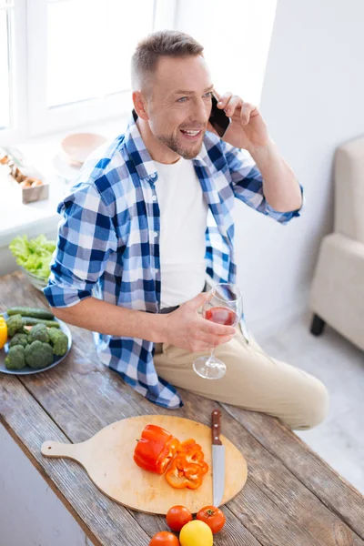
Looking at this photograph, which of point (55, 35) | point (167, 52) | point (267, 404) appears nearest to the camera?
point (167, 52)

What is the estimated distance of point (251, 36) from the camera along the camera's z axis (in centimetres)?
230

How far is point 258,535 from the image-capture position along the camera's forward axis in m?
1.61

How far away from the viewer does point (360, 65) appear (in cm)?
262

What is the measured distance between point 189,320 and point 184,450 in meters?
0.34

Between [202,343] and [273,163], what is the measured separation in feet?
1.95

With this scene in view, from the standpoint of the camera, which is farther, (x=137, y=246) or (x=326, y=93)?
(x=326, y=93)

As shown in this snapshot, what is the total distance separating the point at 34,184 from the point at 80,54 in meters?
0.59

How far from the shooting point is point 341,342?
10.6 feet

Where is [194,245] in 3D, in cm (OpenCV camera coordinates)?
(4, -8, 199)

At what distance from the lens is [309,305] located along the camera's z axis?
3191mm

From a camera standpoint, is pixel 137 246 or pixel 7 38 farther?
pixel 7 38

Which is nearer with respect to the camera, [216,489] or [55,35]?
[216,489]

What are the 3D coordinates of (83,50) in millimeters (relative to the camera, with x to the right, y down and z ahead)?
(-375, -845, 2549)

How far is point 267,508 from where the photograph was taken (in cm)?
168

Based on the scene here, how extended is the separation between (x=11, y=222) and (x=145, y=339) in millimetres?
728

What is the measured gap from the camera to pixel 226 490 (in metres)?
1.70

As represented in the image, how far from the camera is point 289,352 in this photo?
10.3ft

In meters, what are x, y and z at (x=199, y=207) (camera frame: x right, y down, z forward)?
(0.05, -0.19, 1.97)

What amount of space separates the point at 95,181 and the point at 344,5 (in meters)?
1.27

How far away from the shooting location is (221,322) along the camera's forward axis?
1.67 m

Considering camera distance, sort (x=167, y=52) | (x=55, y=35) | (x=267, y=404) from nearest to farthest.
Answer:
(x=167, y=52), (x=267, y=404), (x=55, y=35)

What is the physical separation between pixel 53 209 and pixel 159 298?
65 cm
